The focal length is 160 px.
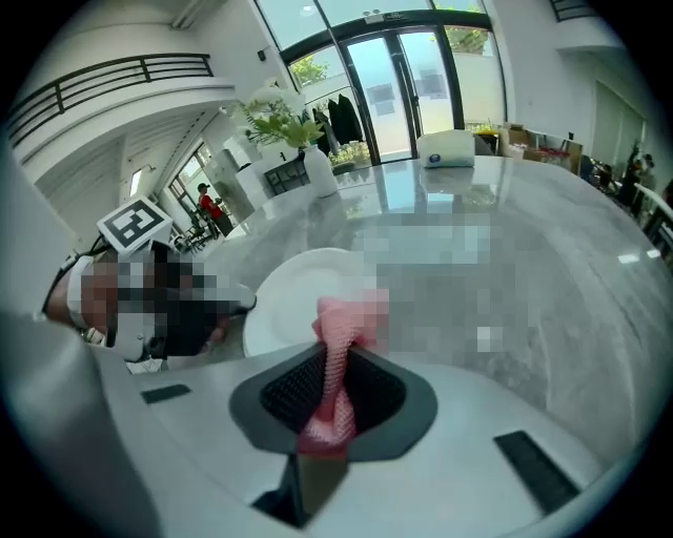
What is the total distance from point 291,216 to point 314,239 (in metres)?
0.15

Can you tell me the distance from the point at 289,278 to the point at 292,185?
122.34 inches

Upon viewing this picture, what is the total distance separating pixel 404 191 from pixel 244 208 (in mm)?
3593

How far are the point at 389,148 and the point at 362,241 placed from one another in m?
3.17

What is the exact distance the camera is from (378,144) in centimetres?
241.3

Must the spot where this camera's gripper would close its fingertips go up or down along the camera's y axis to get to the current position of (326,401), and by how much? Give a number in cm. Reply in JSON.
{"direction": "down", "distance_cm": 4.2}

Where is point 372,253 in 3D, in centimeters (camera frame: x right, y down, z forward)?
(4.3, -1.2, 18.9)

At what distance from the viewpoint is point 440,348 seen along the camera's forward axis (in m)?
0.10

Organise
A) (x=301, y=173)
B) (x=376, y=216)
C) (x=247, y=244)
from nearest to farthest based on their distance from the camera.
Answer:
(x=376, y=216) → (x=247, y=244) → (x=301, y=173)

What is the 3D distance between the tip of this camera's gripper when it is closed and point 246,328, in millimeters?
107

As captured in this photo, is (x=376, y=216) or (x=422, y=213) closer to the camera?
(x=422, y=213)

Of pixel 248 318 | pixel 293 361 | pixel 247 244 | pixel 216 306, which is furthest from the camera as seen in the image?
pixel 247 244

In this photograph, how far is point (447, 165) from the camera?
0.988ft

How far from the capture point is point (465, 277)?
0.12 meters

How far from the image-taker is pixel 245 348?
0.457ft

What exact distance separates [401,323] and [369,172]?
0.45 metres

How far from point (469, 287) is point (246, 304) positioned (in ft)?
0.75

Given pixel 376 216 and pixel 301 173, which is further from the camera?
pixel 301 173

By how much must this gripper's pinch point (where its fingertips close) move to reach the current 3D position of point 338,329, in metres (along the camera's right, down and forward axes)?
(0.007, -0.010, -0.007)

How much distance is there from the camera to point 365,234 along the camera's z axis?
0.726 ft

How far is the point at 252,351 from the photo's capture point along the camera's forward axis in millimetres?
134

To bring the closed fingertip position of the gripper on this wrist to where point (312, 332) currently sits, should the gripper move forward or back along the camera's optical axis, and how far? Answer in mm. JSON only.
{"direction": "forward", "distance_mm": 33}

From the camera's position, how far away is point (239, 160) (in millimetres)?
2389

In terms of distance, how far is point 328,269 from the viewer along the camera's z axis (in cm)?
18.9

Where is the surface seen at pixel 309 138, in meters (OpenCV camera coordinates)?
(-0.063, -0.286, 0.300)

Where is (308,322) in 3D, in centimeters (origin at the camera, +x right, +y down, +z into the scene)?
(-2.9, 5.8, 15.0)

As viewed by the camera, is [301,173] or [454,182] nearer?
[454,182]
